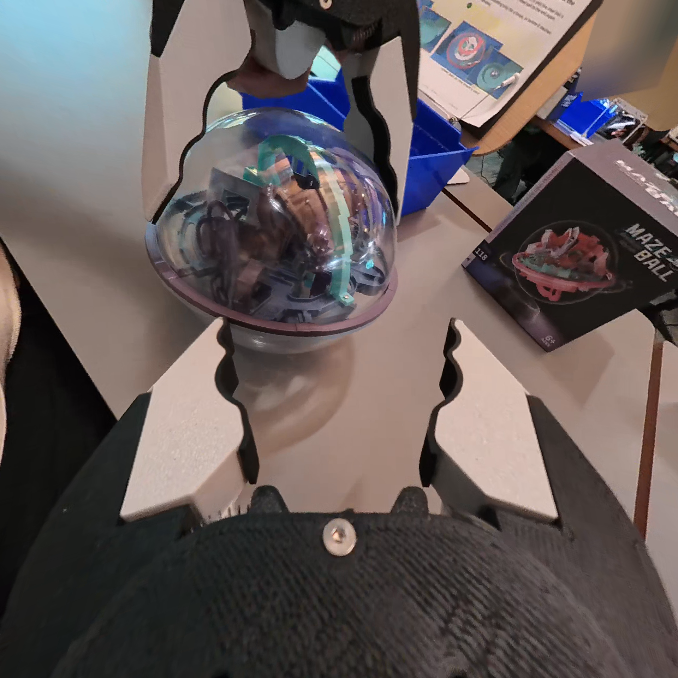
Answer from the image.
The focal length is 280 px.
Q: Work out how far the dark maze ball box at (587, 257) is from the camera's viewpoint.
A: It's about 315 millimeters away.
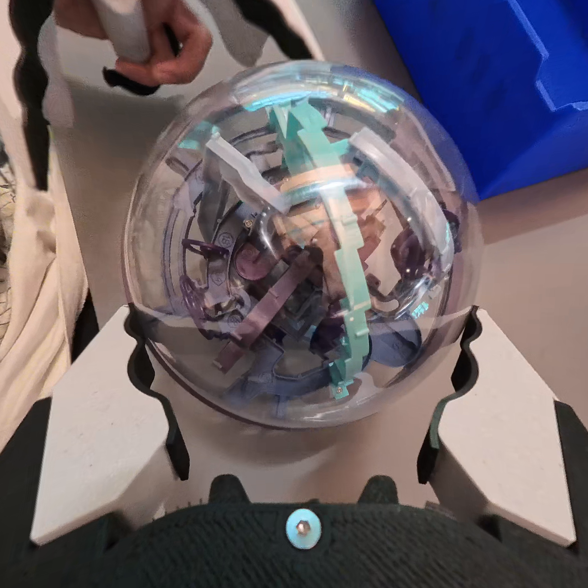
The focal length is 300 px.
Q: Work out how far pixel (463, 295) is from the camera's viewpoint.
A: It's about 106 millimeters away.
